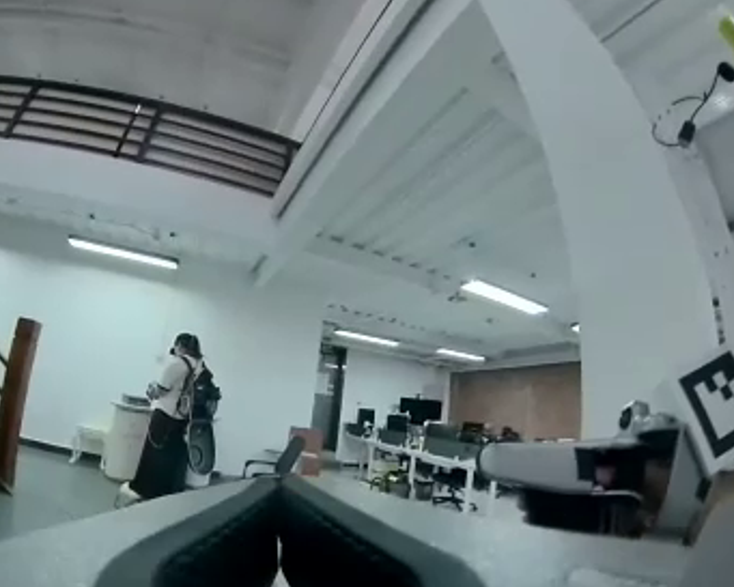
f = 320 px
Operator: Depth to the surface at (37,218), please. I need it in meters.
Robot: Maybe 2.428 m.
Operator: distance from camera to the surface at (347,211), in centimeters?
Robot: Maybe 270.0 cm.
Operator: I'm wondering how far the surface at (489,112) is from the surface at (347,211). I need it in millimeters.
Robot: My estimate is 1327 mm.
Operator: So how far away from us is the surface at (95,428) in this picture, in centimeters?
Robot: Close to 233.6 cm.
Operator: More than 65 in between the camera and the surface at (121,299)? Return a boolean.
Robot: true
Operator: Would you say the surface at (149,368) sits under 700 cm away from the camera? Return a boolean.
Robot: true
